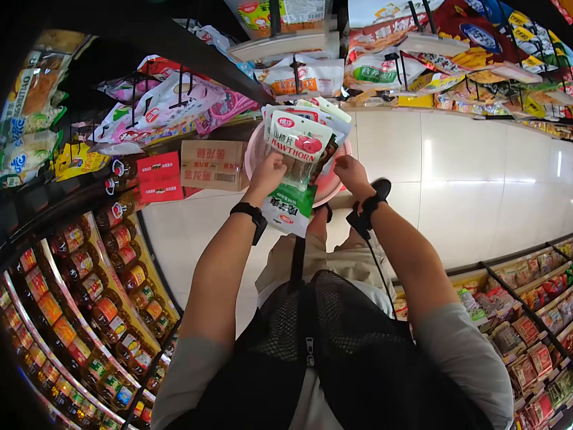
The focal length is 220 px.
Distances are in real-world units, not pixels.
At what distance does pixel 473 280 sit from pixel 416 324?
1.705 meters

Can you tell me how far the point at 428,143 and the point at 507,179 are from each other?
0.818m

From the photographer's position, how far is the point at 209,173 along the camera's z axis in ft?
3.327

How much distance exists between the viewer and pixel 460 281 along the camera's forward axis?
50.20 inches

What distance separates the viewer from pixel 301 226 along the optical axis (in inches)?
24.35

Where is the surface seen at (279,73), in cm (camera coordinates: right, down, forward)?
(-3.6, -40.5, 54.2)

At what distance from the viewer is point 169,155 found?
1.071 meters

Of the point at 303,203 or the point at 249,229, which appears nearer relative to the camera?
the point at 249,229

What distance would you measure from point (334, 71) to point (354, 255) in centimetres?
55.7

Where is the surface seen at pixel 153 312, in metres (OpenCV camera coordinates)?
(-1.072, 0.736, 1.370)

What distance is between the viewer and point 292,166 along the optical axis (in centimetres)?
65.1

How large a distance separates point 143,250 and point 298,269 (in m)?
1.426

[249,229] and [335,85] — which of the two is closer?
[249,229]

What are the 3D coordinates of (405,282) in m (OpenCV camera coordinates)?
(0.198, 0.116, 0.321)

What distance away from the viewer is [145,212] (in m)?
1.489

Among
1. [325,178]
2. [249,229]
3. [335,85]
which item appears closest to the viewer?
[249,229]

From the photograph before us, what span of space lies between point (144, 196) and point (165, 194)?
0.563 feet

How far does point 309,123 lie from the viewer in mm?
538

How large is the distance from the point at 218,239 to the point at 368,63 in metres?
0.604

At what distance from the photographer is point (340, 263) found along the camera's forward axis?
609 millimetres

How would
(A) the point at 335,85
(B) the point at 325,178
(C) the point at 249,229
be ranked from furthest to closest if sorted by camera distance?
(B) the point at 325,178, (A) the point at 335,85, (C) the point at 249,229

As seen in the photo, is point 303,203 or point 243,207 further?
point 303,203

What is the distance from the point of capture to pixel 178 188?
113.5 cm
